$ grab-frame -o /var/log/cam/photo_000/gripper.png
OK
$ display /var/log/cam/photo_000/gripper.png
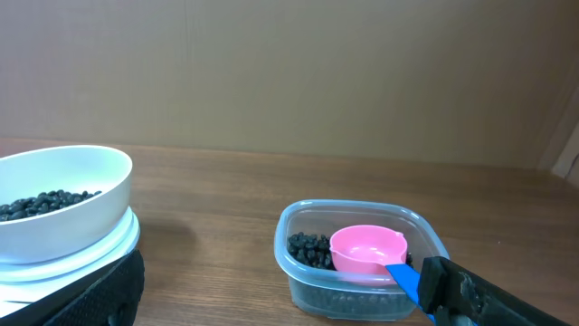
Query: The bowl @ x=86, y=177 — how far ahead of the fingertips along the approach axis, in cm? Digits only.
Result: 26.4
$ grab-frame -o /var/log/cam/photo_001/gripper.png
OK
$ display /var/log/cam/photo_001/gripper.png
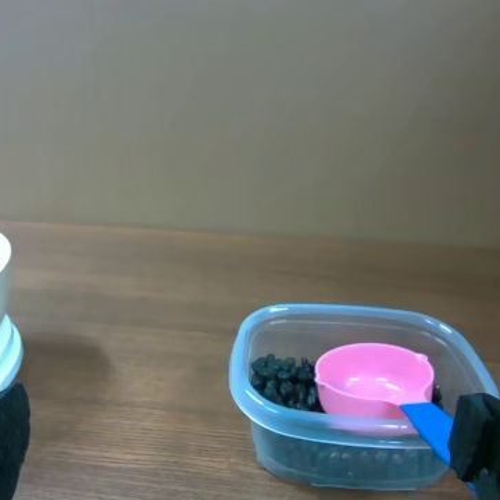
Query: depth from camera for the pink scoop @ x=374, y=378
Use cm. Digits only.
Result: 30.9
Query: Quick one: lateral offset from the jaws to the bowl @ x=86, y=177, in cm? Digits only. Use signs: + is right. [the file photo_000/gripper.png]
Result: -26.3
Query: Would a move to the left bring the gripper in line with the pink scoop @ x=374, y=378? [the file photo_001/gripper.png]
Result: No
